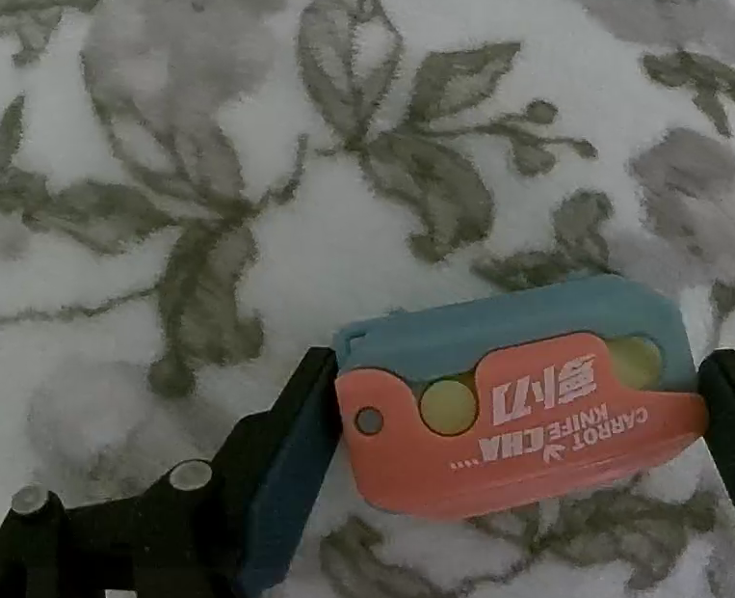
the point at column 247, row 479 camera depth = 8 cm
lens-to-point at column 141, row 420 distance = 13 cm
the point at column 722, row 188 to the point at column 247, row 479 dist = 13 cm
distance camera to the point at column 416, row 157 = 13 cm
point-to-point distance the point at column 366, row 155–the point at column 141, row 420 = 8 cm
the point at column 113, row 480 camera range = 13 cm
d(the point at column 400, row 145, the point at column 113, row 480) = 11 cm
